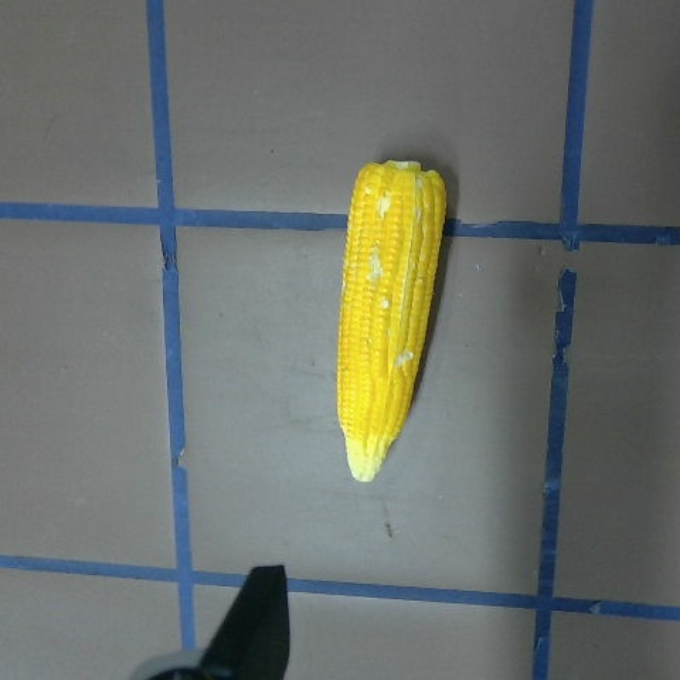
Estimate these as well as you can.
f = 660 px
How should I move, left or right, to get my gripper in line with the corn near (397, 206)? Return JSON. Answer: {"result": "left"}
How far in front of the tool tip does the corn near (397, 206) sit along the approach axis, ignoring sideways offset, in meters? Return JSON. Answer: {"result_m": 0.186}
